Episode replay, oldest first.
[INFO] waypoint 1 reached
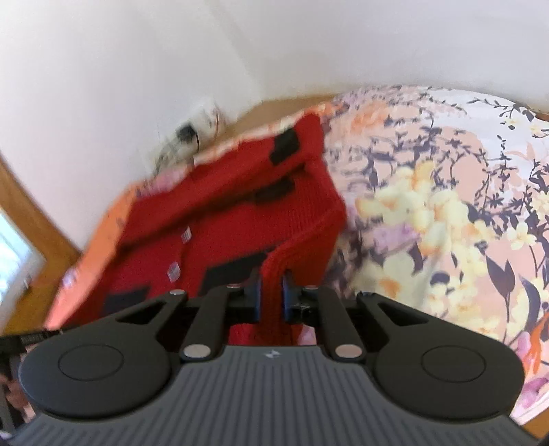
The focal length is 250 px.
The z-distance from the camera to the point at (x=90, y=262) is 52.5 centimetres.
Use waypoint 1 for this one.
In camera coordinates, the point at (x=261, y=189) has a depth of 35.1 centimetres.
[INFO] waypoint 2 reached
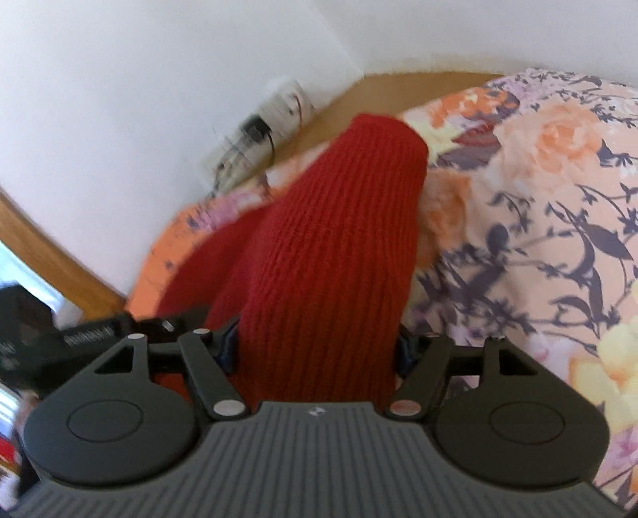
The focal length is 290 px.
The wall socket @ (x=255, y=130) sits 49.8 centimetres from the camera.
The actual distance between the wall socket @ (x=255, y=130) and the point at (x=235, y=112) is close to 9.5 centimetres.
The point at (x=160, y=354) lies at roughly 7.9 centimetres from the camera.
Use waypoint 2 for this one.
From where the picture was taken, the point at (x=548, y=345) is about 11.9 centimetres away.
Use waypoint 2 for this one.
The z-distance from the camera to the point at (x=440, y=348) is 8.4 centimetres.
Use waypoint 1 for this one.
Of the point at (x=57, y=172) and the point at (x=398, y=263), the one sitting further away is the point at (x=57, y=172).
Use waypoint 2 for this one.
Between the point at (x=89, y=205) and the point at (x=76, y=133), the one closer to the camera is the point at (x=76, y=133).
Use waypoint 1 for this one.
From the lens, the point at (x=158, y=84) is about 62.2 centimetres away.
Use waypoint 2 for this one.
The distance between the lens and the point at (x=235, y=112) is 54.4 centimetres.
